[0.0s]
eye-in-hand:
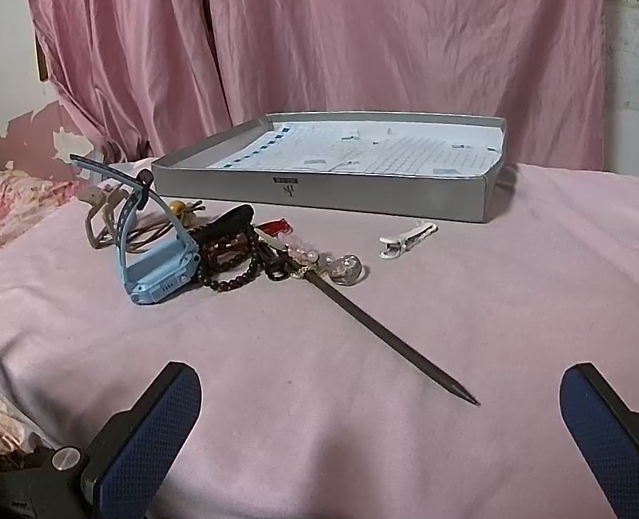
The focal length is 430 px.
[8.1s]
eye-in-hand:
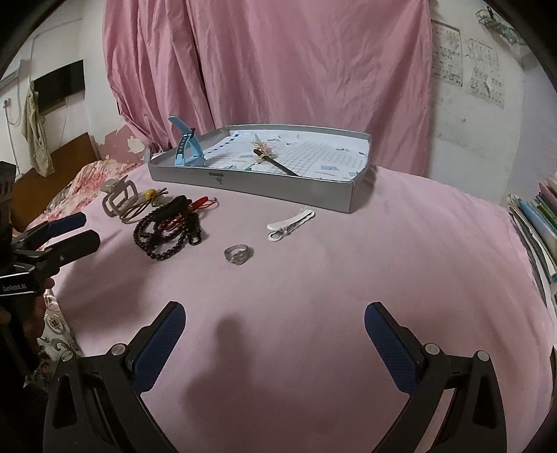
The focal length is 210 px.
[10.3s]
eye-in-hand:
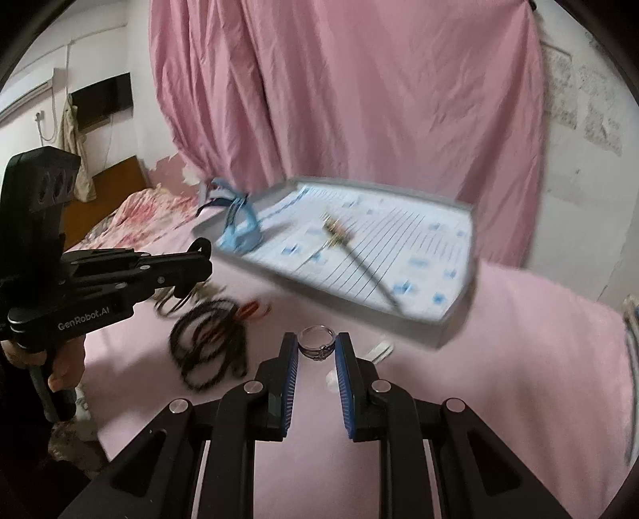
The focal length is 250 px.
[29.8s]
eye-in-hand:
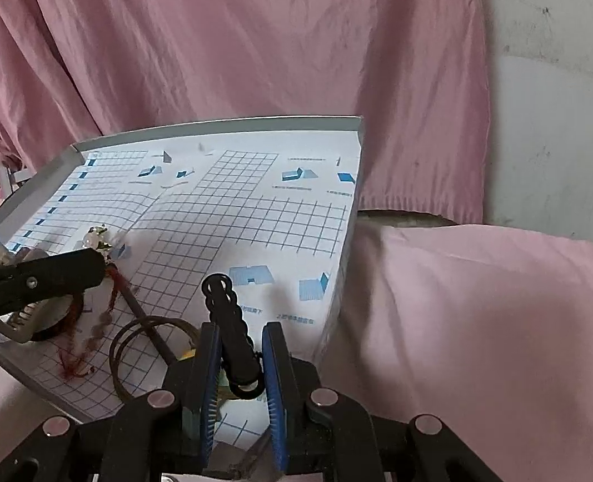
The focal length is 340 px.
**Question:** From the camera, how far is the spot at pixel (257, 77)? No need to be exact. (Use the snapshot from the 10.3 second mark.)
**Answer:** The distance from the camera to the spot at pixel (257, 77) is 26 in.

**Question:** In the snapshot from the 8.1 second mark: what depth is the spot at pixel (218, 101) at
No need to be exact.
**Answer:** The range from the camera to the spot at pixel (218, 101) is 29 in.

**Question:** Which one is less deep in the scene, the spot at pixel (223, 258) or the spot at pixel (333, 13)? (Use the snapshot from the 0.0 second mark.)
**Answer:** Of the spot at pixel (223, 258) and the spot at pixel (333, 13), the shallower in depth is the spot at pixel (223, 258).

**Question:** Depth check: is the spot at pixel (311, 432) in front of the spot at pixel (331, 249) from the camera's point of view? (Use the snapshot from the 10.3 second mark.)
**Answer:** Yes

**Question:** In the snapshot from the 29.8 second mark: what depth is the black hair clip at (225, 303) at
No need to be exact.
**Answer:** The photo places the black hair clip at (225, 303) at a depth of 5 in.

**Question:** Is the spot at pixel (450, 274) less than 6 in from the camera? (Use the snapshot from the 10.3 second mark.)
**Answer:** No

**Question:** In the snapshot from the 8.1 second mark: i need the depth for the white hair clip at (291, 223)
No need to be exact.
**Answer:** The scene depth at the white hair clip at (291, 223) is 8 in.

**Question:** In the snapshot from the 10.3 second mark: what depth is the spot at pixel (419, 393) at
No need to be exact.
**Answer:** The spot at pixel (419, 393) lies at roughly 6 in from the camera.

